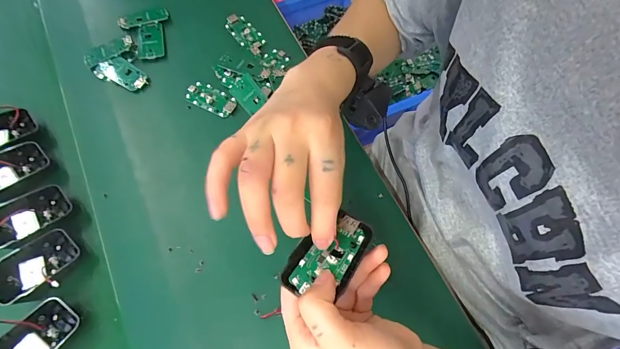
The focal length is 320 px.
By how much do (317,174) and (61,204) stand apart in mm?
312

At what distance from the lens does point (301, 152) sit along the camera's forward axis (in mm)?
194

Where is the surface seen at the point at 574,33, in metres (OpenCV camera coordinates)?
(0.145, -0.077, 0.176)

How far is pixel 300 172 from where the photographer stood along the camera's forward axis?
0.191m

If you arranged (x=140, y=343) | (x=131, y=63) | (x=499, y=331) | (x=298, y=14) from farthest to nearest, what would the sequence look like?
(x=298, y=14), (x=131, y=63), (x=499, y=331), (x=140, y=343)

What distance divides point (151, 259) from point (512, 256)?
1.104 feet

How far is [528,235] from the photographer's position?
0.765 feet

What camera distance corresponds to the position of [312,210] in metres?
0.206

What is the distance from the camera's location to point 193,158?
0.362 metres

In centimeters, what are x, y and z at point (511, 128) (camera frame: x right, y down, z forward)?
(14.5, -3.3, 22.9)

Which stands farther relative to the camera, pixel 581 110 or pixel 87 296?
pixel 87 296

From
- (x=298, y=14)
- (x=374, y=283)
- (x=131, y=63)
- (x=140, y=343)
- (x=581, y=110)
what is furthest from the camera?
(x=298, y=14)

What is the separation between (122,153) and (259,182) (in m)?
0.259

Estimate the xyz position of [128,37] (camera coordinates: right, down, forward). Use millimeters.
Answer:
(-232, -174, 411)

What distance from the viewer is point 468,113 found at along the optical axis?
0.258 metres

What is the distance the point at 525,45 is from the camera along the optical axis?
0.207m

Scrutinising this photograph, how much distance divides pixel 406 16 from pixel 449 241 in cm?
23.9

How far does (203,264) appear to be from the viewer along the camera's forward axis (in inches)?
12.74

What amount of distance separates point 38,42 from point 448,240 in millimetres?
586

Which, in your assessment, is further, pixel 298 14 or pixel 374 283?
pixel 298 14

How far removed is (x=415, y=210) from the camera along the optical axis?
0.386 m

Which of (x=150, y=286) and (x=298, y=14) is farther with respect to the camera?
(x=298, y=14)

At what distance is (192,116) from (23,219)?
19.8 centimetres
